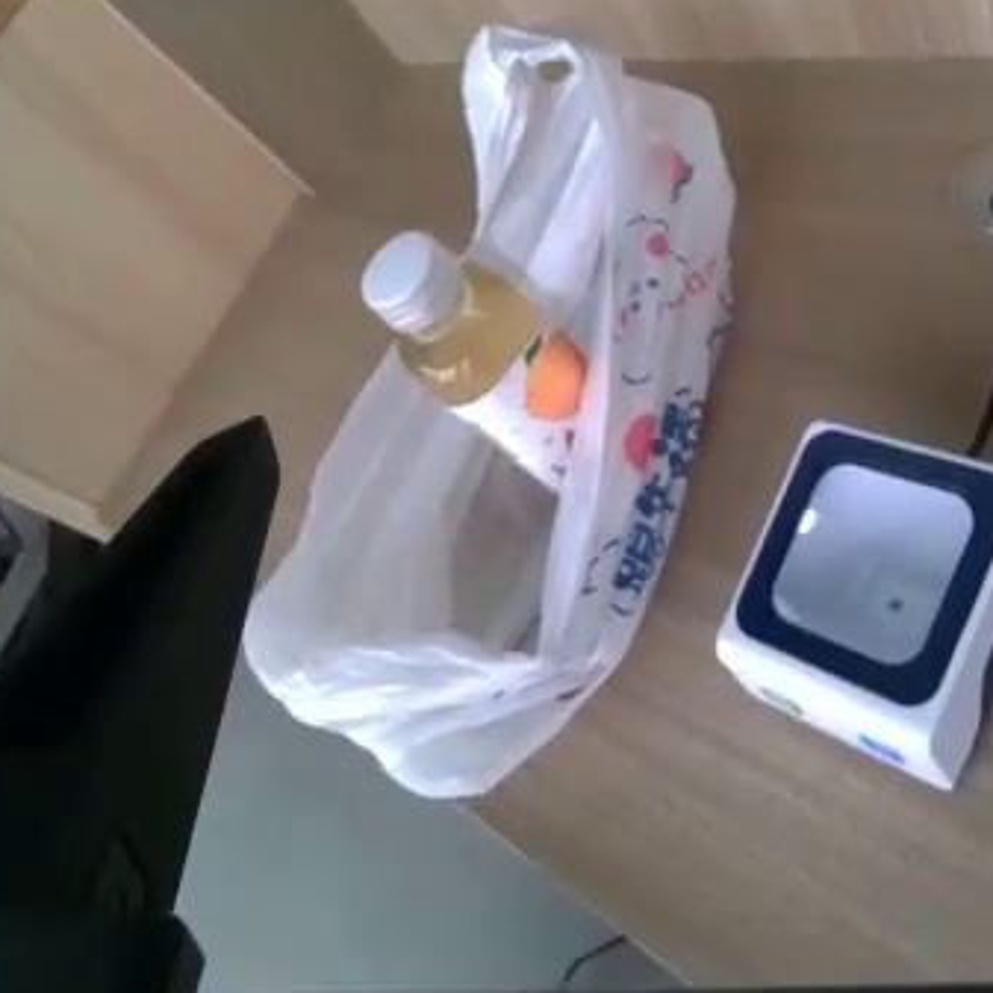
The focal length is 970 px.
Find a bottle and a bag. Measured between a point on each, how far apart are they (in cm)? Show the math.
Bottle: at (487, 352), depth ≈ 40.8 cm
Bag: at (596, 142), depth ≈ 47.1 cm
Gap across the image ≈ 12.1 cm
Depth gap = 47.1 - 40.8 = 6.3 cm
Distance = √(gap across the image² + depth gap²) = √(12.1² + 6.3²) = 13.6 cm
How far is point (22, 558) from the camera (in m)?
1.780
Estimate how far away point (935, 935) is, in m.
0.329
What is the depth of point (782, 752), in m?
0.386
